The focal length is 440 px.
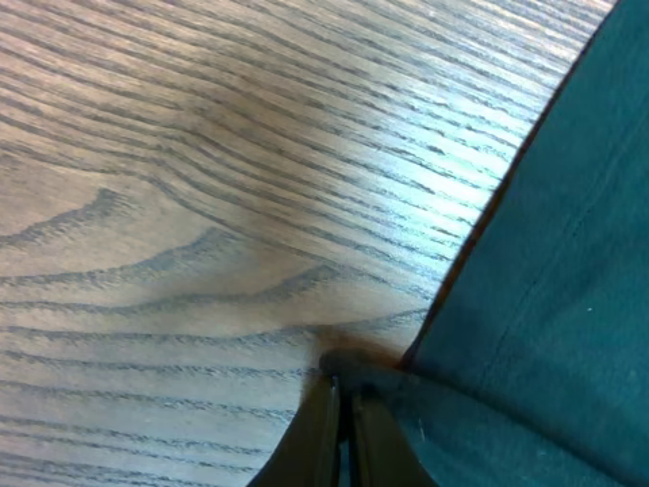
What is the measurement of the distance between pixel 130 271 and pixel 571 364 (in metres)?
0.128

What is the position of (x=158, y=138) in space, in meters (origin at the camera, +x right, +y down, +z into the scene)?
(-0.044, -0.028, 0.120)

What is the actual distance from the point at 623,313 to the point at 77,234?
15.5 centimetres

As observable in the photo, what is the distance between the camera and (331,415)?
7.5 cm

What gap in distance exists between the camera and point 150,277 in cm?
12.3

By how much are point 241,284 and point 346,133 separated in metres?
0.051

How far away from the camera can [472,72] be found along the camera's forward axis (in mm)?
118

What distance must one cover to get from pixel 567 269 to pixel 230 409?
4.08 inches

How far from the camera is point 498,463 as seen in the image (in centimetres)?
12.6

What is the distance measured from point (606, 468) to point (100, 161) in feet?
0.560

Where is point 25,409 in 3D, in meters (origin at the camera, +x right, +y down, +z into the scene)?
(-0.084, 0.046, 0.126)

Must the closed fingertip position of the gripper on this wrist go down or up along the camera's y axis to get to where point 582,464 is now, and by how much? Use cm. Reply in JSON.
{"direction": "down", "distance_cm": 3.3}

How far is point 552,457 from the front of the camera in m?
0.126

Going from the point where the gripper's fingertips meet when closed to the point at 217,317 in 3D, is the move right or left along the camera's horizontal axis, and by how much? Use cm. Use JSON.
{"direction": "left", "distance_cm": 3.4}

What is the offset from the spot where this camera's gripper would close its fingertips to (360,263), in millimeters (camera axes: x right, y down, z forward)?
(6, -28, 28)

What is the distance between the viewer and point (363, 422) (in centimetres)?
7.1

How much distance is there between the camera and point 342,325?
0.124m

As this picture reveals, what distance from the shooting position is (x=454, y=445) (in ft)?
0.412

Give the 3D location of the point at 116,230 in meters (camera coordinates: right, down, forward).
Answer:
(-0.056, -0.003, 0.122)

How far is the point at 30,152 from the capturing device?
12.0cm

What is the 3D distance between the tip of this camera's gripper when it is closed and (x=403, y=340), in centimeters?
3.5

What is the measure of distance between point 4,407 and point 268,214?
91 mm
